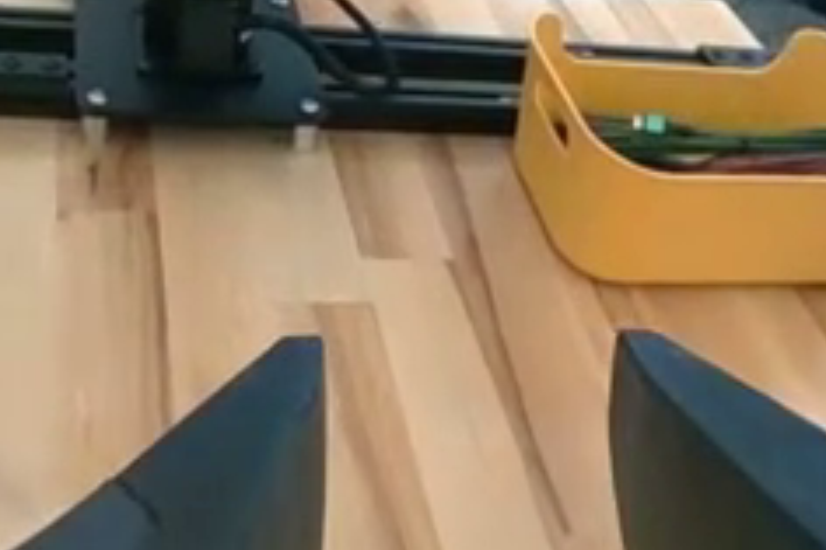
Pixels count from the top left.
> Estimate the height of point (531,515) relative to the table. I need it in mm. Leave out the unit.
0
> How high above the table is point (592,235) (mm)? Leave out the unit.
24
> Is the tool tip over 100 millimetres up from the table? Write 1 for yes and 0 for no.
1.
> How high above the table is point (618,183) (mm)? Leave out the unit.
60
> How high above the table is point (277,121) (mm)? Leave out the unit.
19
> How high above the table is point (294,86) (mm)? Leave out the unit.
23
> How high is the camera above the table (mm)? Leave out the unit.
347
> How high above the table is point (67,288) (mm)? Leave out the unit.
0
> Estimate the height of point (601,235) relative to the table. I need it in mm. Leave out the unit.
27
